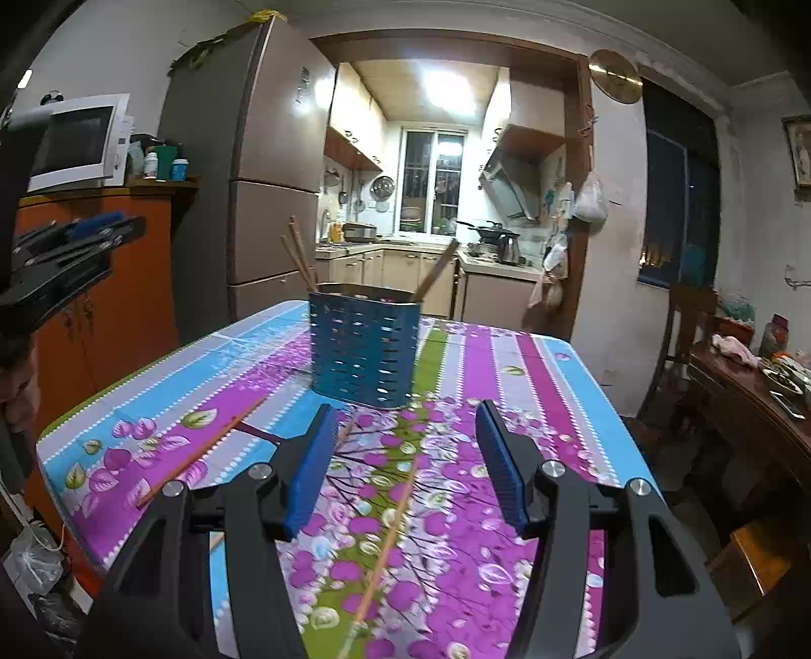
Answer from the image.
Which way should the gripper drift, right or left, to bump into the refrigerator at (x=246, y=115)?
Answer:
left
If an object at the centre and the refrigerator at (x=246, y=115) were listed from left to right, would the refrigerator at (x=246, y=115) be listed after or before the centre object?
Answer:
before
